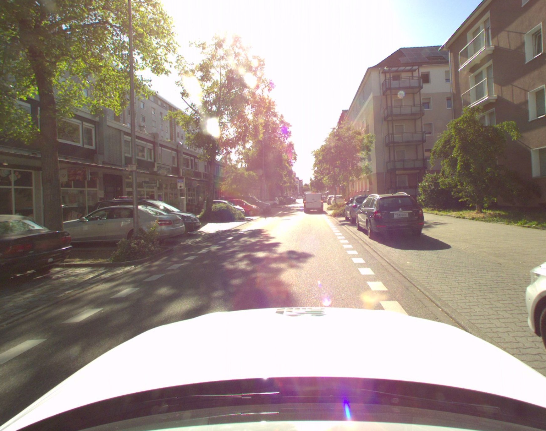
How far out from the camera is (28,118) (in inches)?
318

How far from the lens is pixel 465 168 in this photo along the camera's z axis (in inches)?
567

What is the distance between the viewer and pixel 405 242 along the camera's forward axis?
8.99 meters

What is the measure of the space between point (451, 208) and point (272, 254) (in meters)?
15.1

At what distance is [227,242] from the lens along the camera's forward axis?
11.6m

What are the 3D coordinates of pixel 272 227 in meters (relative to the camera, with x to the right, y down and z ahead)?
(0.04, 0.59, 15.86)

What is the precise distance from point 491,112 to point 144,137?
84.8 ft

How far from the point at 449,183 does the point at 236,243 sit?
480 inches

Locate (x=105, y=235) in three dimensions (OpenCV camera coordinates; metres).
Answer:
(-5.80, 0.66, 11.23)

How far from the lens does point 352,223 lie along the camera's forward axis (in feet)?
52.2

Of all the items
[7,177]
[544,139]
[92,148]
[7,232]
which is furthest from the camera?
[92,148]

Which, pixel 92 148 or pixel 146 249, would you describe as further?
pixel 92 148

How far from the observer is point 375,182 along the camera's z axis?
33.2 m

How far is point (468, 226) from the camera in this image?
10.9 m

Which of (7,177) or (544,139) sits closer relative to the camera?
(544,139)

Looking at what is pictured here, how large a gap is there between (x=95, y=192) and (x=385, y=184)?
87.0 ft

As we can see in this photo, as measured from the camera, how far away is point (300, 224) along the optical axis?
1659cm

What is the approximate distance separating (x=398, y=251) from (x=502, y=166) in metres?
10.8

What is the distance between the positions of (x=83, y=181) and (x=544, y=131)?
75.8 ft

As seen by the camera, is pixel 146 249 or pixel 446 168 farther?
pixel 446 168

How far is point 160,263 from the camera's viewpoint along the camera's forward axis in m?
8.50

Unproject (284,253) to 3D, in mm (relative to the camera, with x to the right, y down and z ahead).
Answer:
(335, 1000, 8325)

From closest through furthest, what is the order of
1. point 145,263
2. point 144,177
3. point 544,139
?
1. point 145,263
2. point 544,139
3. point 144,177
